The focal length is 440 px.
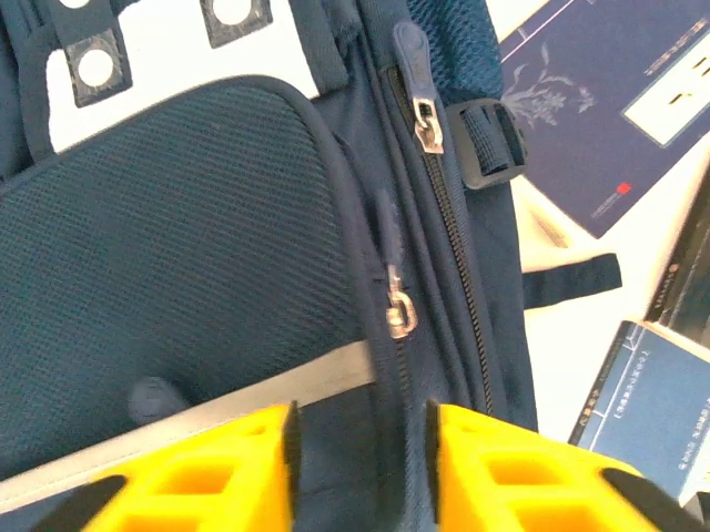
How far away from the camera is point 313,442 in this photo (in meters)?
0.114

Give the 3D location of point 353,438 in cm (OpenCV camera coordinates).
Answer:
(-0.1, 4.5, 11.2)

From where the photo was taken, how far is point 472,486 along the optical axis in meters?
0.060

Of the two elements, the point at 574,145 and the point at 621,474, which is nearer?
the point at 621,474

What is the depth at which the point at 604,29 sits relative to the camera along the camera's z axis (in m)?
0.282

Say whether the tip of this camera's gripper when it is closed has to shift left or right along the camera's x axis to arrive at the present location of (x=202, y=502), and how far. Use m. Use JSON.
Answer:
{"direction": "left", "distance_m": 0.022}

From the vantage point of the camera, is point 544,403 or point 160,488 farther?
point 544,403

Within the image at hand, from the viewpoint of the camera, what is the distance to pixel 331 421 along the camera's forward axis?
114 mm

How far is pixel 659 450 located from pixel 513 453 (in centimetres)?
31.5

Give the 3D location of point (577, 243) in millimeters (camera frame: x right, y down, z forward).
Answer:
(150, -15, 294)

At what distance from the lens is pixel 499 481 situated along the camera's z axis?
7.2 cm

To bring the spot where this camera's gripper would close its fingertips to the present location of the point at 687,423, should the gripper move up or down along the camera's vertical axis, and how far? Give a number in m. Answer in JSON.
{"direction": "down", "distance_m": 0.078}

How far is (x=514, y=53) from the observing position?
279mm

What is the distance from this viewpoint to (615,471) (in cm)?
6.3

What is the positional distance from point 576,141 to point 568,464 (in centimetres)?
25.2

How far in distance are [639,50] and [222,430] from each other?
1.096 ft

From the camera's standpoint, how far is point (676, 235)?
30.7 centimetres

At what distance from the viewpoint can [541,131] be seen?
268mm

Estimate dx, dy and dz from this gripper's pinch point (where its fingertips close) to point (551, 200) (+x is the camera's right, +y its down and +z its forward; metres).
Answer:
(0.116, -0.074, 0.167)

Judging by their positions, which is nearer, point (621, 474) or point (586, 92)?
point (621, 474)

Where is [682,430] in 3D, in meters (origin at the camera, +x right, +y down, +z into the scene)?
(0.232, 0.117, 0.306)

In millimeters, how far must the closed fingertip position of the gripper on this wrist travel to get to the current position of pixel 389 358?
20

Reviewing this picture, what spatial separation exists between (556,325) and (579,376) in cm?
3.9

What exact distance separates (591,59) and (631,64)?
0.084 feet

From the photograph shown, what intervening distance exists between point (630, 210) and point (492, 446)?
0.241 meters
